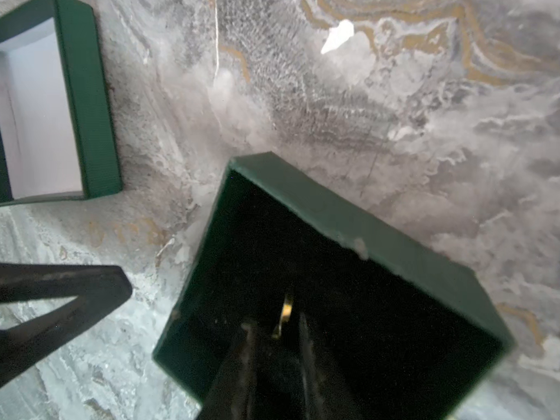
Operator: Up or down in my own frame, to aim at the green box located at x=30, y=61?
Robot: up
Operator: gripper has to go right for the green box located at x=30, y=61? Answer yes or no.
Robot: no
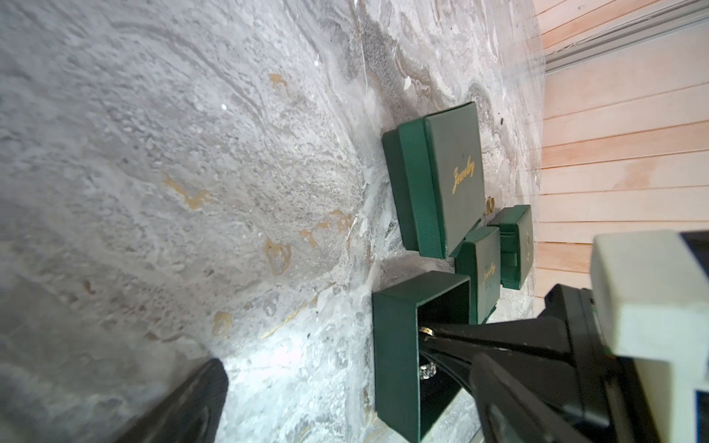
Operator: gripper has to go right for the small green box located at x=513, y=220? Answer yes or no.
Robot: yes
